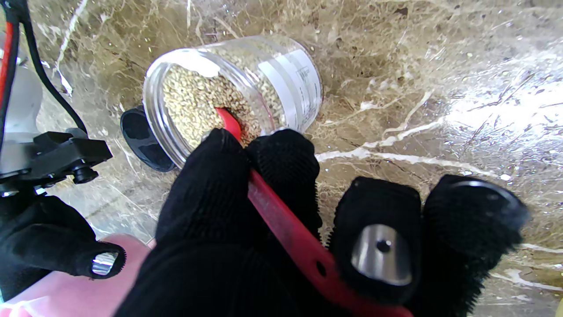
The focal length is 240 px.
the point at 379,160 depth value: 19.7 cm
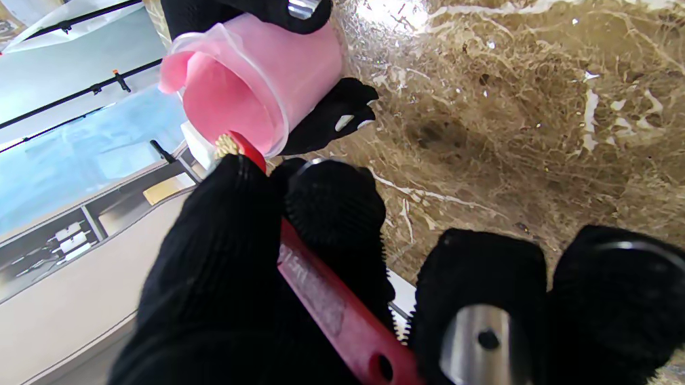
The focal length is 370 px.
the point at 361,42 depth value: 33.0 cm
